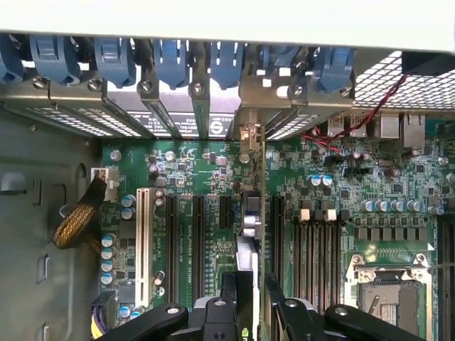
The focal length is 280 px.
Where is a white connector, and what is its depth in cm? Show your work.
Pixel: (144, 195)
Edges: (143, 306), (144, 188)
Apparent size = sqrt((144 - 143)**2 + (306 - 188)**2) = 118 px
True size ~ 8.6 cm
Distance from the camera = focal length * true size / apparent size = 280 * 8.6 / 118 = 20.4 cm
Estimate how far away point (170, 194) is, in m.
0.216
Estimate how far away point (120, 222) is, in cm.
21.2
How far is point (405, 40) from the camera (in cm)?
7.4
